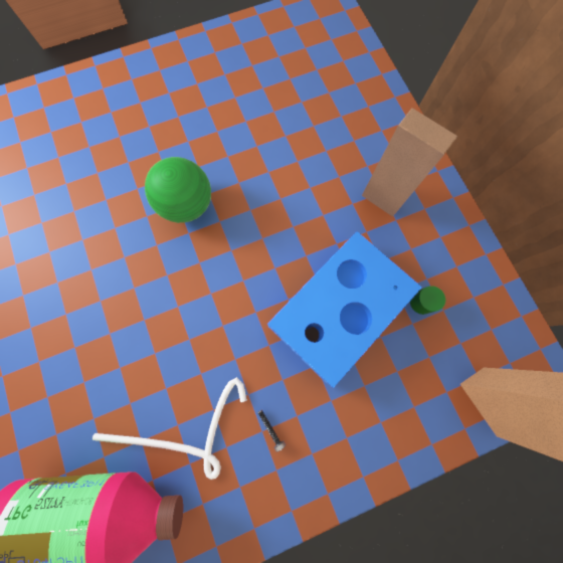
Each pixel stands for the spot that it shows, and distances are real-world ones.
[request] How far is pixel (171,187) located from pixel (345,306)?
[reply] 20.5 centimetres
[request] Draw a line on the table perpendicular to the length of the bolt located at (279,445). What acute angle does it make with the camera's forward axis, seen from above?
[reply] 58 degrees
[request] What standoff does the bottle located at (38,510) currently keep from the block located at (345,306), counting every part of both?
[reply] 15.7 centimetres
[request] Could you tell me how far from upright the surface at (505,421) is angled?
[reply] 0 degrees
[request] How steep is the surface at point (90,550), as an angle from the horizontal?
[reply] 6 degrees
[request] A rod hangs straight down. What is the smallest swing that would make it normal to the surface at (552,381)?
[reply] 90 degrees
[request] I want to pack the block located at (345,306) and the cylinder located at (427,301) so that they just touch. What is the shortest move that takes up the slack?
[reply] 0.4 centimetres
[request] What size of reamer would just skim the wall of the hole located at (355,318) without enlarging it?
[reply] 3.1 centimetres
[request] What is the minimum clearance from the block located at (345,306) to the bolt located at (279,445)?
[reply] 6.3 centimetres
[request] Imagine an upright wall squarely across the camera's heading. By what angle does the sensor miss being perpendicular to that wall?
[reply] 13 degrees
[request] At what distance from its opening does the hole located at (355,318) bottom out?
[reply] 1.5 centimetres
